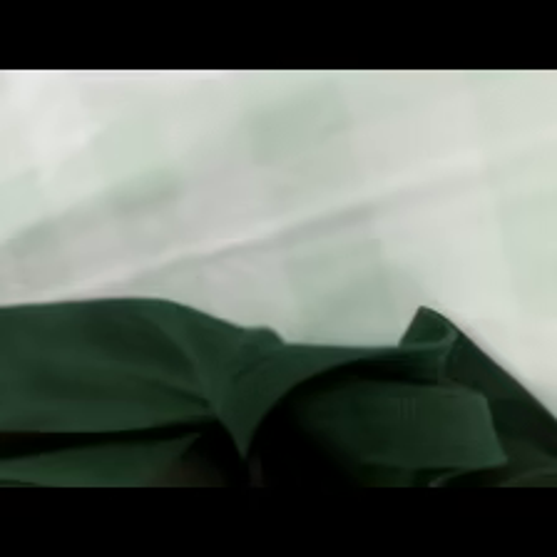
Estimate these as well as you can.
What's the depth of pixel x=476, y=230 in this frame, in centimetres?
Maybe 19.3 centimetres.
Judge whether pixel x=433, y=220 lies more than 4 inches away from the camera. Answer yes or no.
yes
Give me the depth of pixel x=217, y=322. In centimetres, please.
Roughly 25.4 centimetres.
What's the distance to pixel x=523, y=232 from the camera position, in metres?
The depth is 0.186 metres.
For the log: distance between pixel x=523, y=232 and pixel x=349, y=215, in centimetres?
About 5.9 centimetres.
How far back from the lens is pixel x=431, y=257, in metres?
Close to 0.203 metres.
